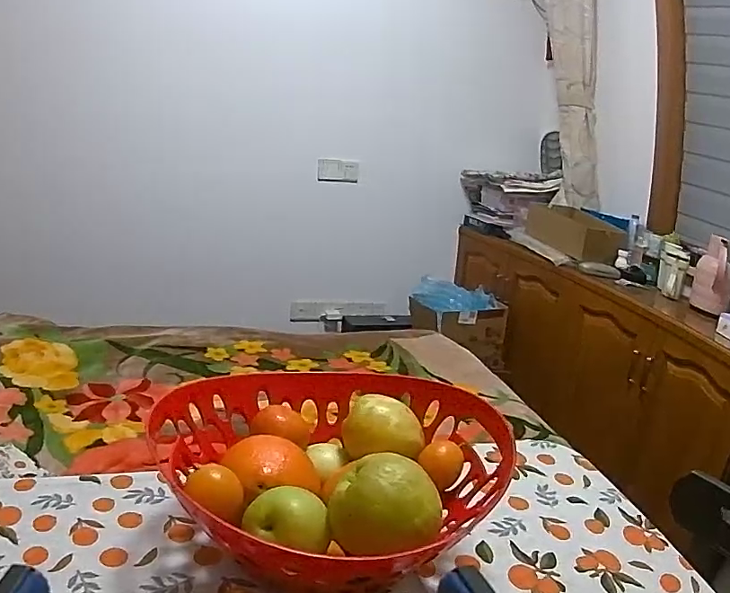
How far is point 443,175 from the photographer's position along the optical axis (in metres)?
2.44

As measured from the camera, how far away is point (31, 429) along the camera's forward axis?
0.91 metres

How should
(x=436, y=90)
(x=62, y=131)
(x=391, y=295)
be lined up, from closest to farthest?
(x=62, y=131), (x=436, y=90), (x=391, y=295)

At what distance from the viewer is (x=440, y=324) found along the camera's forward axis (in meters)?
2.06

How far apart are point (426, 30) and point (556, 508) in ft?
7.31

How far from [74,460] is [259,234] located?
1.49 metres

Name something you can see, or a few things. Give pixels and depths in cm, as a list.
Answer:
- red perforated basket (340,586): 28.5 cm
- green apple (284,517): 28.3 cm
- large yellow-green fruit (383,503): 27.6 cm
- floral blanket (70,401): 107.3 cm

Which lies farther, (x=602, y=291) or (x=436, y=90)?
(x=436, y=90)

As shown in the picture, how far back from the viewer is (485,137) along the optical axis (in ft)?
8.06

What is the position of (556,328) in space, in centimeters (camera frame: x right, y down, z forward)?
(68.2, 8.4, 188.4)

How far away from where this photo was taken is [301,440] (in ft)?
1.37

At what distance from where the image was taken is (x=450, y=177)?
2.46 meters

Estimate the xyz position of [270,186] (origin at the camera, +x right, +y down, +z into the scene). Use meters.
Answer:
(-0.366, -0.455, 2.206)

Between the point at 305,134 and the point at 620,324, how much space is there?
4.522 ft

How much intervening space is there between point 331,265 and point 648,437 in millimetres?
1463

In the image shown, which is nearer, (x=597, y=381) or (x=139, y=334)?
(x=139, y=334)

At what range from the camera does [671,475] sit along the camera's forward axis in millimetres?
1345

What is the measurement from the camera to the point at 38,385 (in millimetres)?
1082
